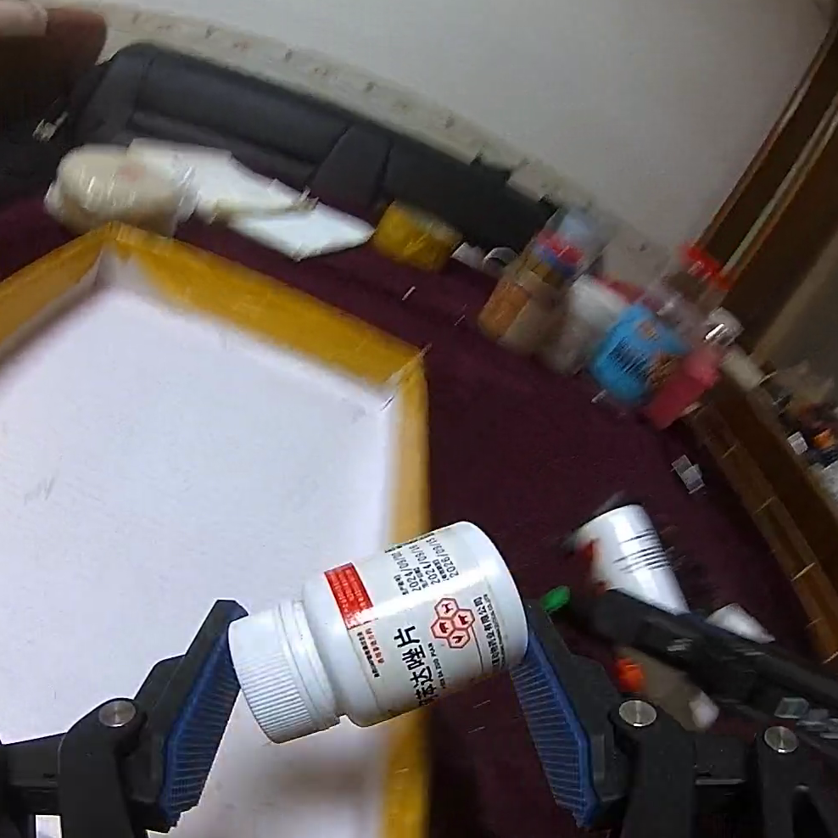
Comparing the yellow-rimmed white tray at 140,433 and the white pill bottle at 385,632, the more distant object is the yellow-rimmed white tray.
The white pill bottle at 385,632 measures 1.3 in across.
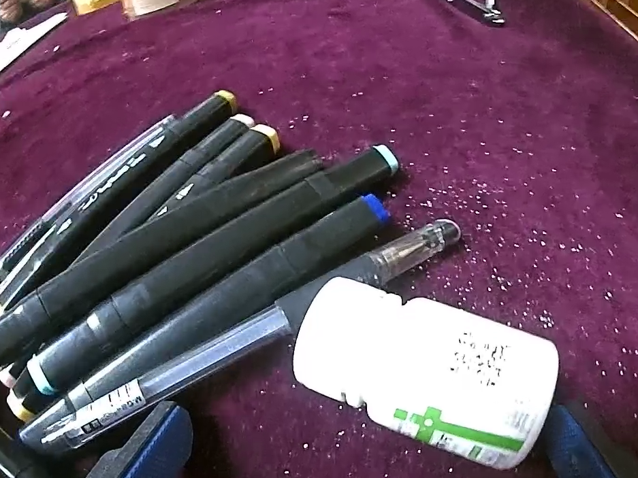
Comparing the black marker at 313,250 and the small white bottle at 453,379, the more distant object is the black marker.
The small white bottle at 453,379 measures 1.2 in across.
